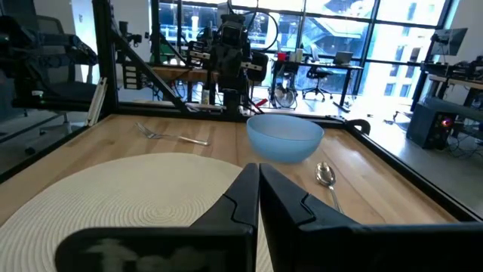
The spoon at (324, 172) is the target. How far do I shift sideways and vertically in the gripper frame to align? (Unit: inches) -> Right: 5.9 in and down: 6.9 in
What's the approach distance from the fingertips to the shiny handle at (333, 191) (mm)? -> 278 mm
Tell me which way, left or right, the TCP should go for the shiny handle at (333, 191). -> Right
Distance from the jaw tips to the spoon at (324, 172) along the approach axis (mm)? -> 317 mm
